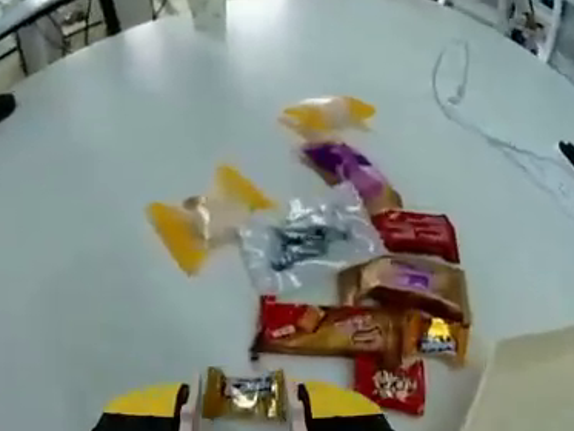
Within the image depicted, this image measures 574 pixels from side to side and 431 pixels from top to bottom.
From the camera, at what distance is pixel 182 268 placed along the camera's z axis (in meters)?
0.192

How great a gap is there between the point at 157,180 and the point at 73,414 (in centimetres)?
17.8

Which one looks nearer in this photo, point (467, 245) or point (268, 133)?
point (467, 245)

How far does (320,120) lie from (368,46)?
24.3 cm

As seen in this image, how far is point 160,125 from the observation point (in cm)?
28.1

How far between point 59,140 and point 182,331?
25.1 cm

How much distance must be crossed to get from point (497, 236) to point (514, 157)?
13.0 cm

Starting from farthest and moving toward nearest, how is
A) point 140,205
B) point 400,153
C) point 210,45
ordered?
point 210,45
point 400,153
point 140,205

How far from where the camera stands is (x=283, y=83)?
13.08 inches

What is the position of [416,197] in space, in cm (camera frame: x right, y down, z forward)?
(10.0, -1.4, 23.9)

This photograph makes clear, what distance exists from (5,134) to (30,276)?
0.813 feet

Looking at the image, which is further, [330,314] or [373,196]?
[373,196]

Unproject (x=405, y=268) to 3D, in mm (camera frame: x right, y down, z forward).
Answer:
(70, 30, 180)

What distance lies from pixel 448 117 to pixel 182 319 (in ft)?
1.062

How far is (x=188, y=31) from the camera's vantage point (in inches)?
17.39

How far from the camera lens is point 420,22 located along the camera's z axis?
1.790ft

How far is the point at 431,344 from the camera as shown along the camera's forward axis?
0.162m

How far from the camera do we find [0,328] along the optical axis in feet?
0.491

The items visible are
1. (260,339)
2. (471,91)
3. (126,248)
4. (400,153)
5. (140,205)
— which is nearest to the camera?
(260,339)

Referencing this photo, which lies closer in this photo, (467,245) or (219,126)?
(467,245)

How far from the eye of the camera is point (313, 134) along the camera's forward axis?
26.9 cm

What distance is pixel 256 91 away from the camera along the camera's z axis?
319 millimetres

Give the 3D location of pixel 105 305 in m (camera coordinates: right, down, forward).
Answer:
(-0.110, 0.055, 0.172)
